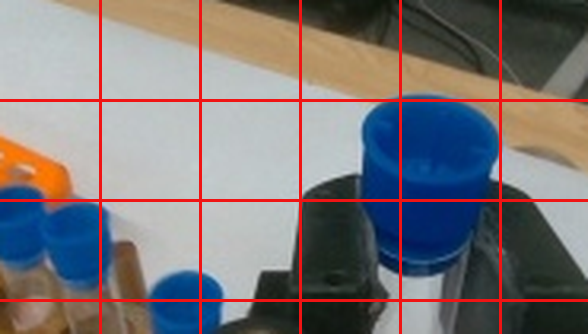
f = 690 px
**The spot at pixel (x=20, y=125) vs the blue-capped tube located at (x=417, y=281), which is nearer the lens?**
the blue-capped tube located at (x=417, y=281)

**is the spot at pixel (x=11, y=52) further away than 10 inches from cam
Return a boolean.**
true

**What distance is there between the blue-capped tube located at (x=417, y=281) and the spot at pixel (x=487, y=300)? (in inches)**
about 0.3 inches

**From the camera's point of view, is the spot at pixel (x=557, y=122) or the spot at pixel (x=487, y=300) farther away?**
the spot at pixel (x=557, y=122)

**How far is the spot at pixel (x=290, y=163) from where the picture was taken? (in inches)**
about 15.3 inches

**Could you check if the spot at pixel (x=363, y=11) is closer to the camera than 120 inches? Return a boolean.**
true

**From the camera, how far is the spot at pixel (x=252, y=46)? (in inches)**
about 21.2 inches

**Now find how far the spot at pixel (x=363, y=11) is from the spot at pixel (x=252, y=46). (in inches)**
about 51.7 inches

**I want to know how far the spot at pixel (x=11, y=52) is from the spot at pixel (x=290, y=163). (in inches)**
about 9.4 inches

